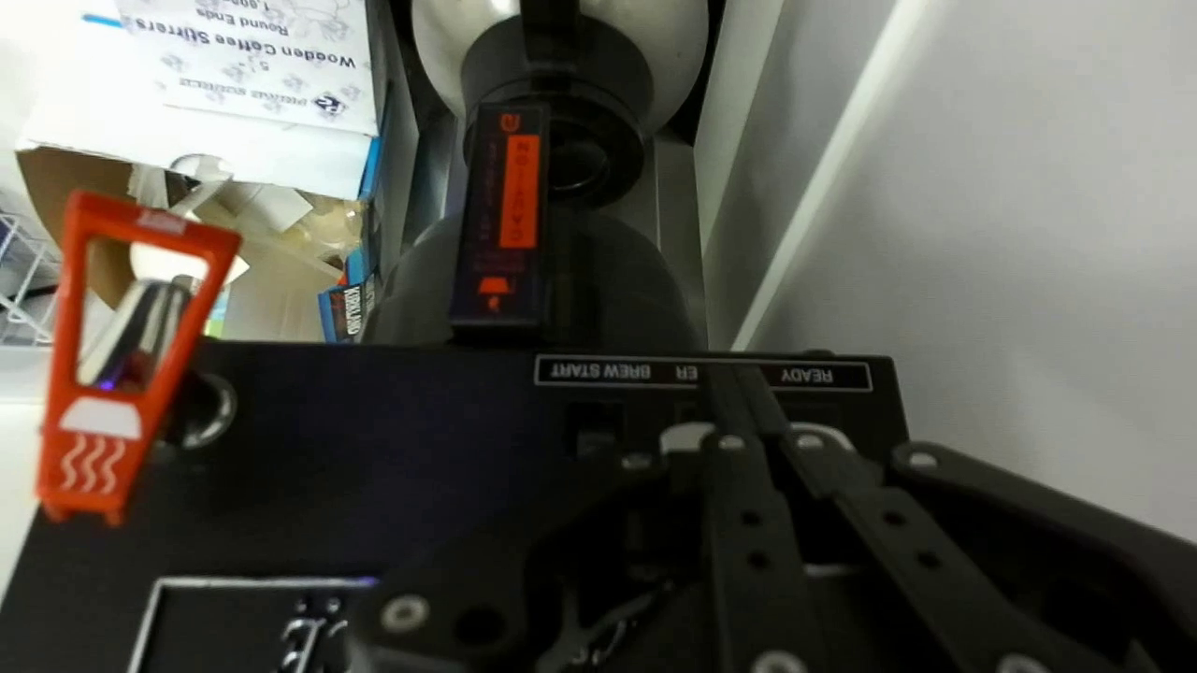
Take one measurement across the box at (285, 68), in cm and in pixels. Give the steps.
True size: about 15.1 cm
Edge pixels: (145, 68), (383, 68)
Size in pixels = 383 - 145 = 238 px
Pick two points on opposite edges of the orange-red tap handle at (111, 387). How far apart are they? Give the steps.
True size: about 5.6 cm
Edge pixels: (80, 510), (156, 210)
Size in pixels = sqrt((156 - 80)^2 + (510 - 210)^2) = 309 px
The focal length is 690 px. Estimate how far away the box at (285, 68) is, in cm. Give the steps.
Depth = focal length * true size / size in pixels = 690 * 15.1 / 238 = 43.8 cm
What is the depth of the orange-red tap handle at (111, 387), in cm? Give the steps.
Depth = focal length * true size / size in pixels = 690 * 5.6 / 309 = 12.5 cm
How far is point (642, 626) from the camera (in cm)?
8.8
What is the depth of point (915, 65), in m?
0.311
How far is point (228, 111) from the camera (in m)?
0.472
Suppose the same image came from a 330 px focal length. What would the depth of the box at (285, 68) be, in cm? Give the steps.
Depth = focal length * true size / size in pixels = 330 * 15.1 / 238 = 20.9 cm
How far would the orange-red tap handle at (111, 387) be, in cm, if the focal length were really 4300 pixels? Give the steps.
Depth = focal length * true size / size in pixels = 4300 * 5.6 / 309 = 77.9 cm
